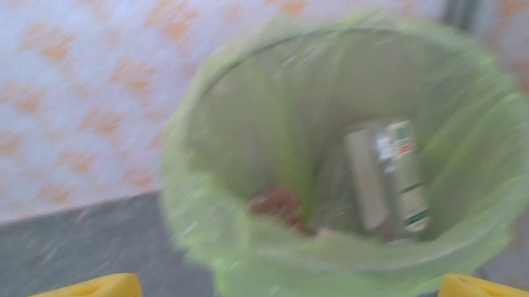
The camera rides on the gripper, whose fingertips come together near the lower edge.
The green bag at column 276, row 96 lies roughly 29.8 cm from the fingertips.
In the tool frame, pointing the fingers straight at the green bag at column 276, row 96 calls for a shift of 1.3 cm to the left and 3.0 cm down.
